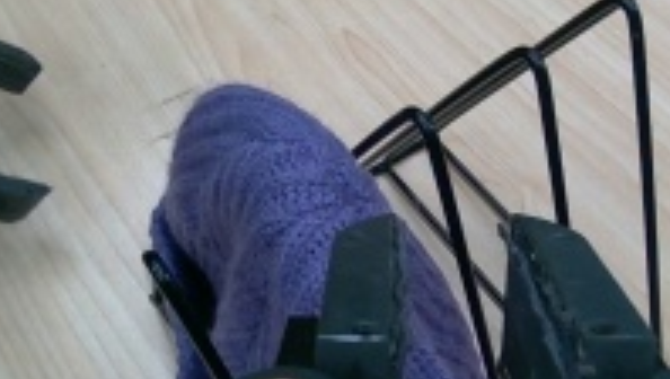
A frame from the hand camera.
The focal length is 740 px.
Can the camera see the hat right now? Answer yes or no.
Yes
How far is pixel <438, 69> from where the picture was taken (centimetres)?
40.3
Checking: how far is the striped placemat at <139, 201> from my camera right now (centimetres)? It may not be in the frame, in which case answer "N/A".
N/A
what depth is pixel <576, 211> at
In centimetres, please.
34.8
